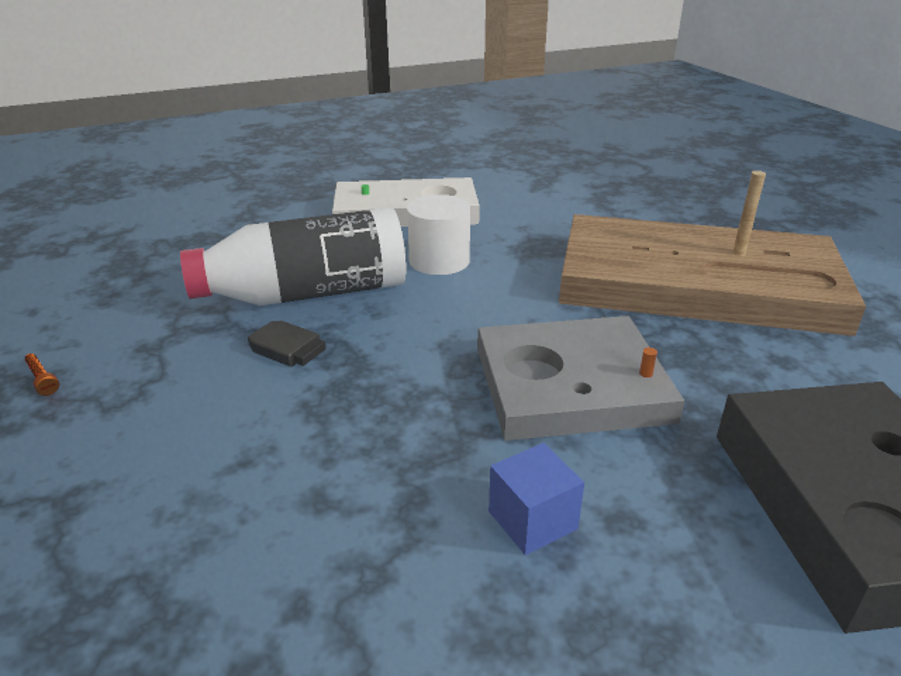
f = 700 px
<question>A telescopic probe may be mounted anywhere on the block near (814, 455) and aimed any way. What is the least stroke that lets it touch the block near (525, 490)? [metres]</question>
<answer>0.083m.</answer>
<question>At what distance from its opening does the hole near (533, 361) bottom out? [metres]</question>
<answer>0.010m.</answer>
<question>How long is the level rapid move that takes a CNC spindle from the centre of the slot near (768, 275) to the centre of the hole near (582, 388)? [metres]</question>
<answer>0.169m.</answer>
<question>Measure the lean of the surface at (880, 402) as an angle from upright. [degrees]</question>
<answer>90°.</answer>
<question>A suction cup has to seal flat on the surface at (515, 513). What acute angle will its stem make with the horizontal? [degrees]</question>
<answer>0°.</answer>
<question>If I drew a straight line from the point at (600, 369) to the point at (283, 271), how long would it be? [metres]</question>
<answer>0.196m.</answer>
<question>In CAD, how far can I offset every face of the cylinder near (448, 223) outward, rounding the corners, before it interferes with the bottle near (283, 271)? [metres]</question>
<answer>0.013m.</answer>
